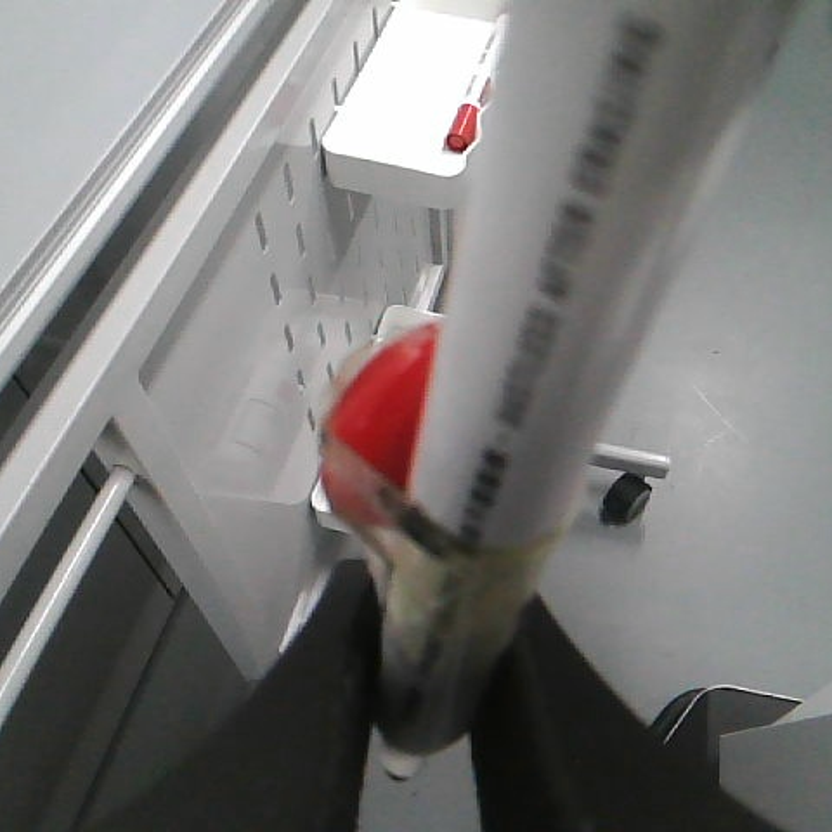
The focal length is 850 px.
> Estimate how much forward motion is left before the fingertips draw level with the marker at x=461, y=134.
44.4 cm
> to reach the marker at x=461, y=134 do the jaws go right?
Yes
